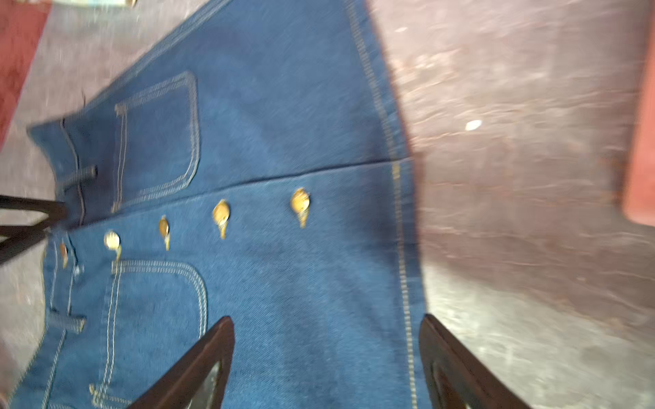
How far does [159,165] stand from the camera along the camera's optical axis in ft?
0.803

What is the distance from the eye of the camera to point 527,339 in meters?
0.145

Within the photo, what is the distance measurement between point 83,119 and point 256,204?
31.3 centimetres

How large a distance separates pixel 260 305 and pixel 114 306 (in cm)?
18.9

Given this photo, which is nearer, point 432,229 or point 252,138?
point 432,229

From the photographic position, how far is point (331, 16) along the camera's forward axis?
21.2cm

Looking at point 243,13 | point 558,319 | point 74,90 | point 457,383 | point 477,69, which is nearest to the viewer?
point 457,383

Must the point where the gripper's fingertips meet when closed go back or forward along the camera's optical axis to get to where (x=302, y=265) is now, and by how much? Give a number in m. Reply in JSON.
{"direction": "forward", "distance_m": 0.087}

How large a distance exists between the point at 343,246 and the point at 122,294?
245 mm

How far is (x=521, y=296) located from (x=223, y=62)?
317 millimetres

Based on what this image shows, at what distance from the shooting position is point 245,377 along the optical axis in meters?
0.182

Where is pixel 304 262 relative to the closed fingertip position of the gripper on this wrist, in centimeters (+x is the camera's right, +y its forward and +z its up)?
(-1.3, 8.7, 0.3)

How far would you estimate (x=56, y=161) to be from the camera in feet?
1.045

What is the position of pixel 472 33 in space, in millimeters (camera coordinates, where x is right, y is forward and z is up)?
(116, 178, 119)

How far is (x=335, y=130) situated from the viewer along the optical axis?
0.193m

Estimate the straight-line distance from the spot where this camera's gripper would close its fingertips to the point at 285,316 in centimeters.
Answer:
9.2

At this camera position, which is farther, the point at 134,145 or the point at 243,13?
the point at 134,145

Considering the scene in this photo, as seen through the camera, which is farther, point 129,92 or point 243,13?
point 129,92

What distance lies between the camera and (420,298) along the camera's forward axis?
0.538 ft

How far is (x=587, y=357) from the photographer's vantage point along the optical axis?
0.136 metres

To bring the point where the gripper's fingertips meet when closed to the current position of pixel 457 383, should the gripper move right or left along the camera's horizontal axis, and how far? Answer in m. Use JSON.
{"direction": "right", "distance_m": 0.042}

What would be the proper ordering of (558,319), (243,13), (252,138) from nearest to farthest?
(558,319), (252,138), (243,13)

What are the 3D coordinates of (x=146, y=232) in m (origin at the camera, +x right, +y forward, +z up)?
(-0.177, 0.231, -0.033)

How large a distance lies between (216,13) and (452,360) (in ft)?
1.130

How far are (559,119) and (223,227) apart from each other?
0.854 feet

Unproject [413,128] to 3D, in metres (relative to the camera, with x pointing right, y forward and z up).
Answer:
(0.071, 0.181, 0.051)

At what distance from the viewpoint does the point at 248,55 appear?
0.233 m
